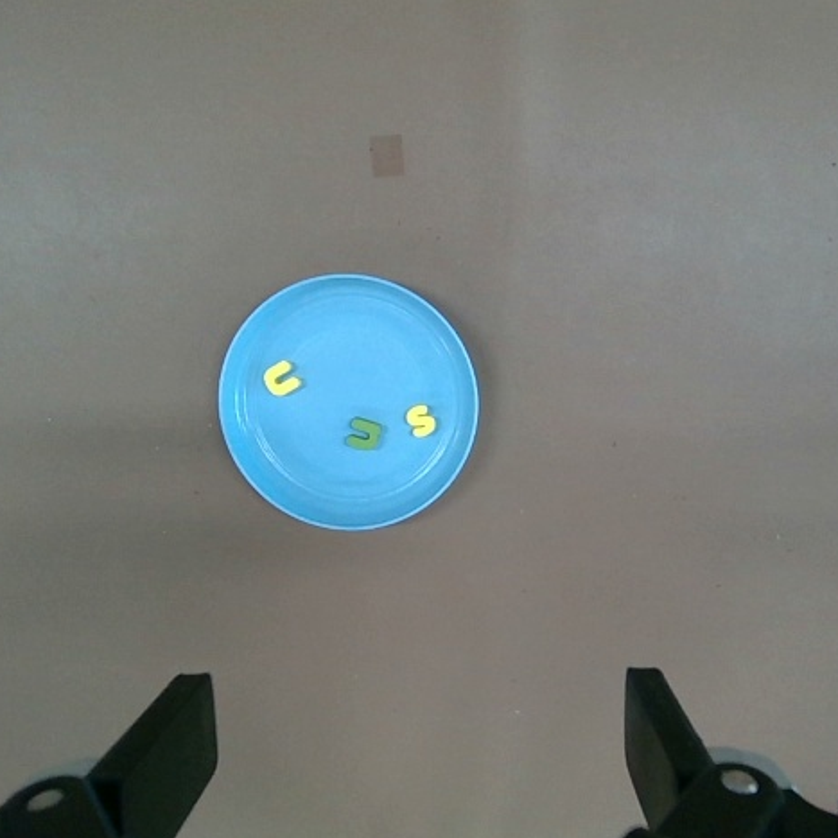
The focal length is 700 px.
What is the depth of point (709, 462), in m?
0.575
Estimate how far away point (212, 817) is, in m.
0.621
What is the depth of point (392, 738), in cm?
61.1
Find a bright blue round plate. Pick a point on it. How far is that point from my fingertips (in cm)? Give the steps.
Where the fingertips would meet: at (424, 687), depth ≈ 16.4 cm
Bright blue round plate: at (345, 349), depth ≈ 54.4 cm
Ahead = object depth - fingertip depth = 54.4 - 16.4 = 38.0 cm
Right of the fingertips ≈ -8.6 cm
Down from the fingertips ≈ -12.1 cm
Distance = √(ahead² + right² + down²) = √(38.0² + (-8.6)² + (-12.1)²) = 40.8 cm
